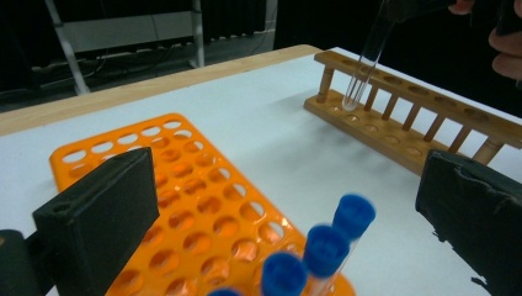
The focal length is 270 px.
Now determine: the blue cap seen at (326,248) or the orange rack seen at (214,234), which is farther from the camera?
My answer is the orange rack.
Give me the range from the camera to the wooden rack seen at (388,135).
Maybe 35.1 centimeters.
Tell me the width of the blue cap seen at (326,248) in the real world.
It measures about 1.5 centimeters.
